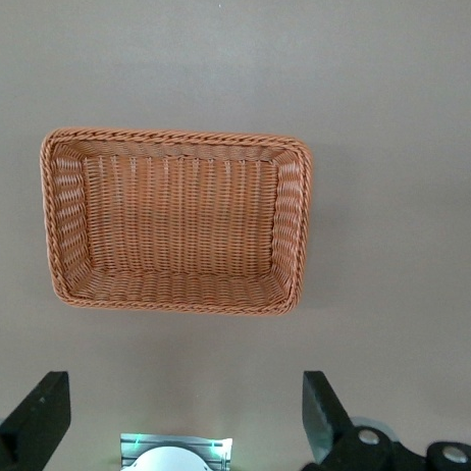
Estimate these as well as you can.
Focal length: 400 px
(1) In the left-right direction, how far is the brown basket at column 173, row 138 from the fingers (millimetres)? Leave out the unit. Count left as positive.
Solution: +37
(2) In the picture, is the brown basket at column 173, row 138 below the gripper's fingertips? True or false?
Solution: false
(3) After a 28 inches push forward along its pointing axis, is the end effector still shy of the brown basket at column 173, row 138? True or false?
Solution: false
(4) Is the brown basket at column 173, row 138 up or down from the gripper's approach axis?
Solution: up
